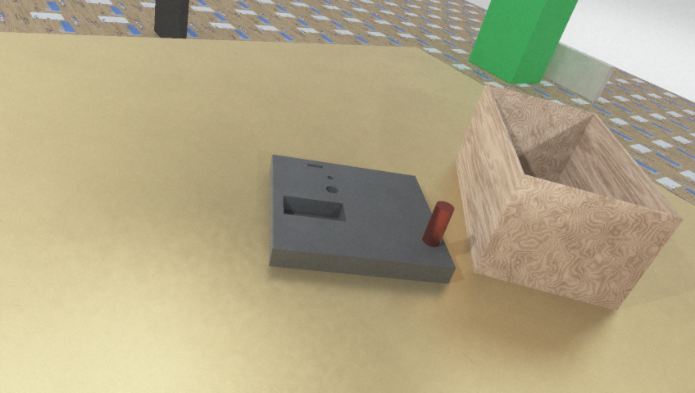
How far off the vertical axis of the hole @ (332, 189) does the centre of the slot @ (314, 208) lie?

1.3in

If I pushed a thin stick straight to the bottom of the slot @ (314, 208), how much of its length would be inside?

0.6in

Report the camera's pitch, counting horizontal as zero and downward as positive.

31°

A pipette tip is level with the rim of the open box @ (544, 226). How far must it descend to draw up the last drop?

3.3in

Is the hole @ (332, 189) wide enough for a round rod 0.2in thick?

yes

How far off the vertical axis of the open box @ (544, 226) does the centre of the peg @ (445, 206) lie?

5.3in

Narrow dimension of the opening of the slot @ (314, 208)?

0.9in

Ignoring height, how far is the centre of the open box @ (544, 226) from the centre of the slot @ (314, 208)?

8.1in

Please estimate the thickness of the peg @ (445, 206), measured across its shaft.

0.5in

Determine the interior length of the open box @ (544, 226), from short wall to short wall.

7.3in

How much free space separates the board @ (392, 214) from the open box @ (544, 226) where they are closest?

1.0in

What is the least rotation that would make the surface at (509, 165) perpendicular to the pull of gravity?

90°

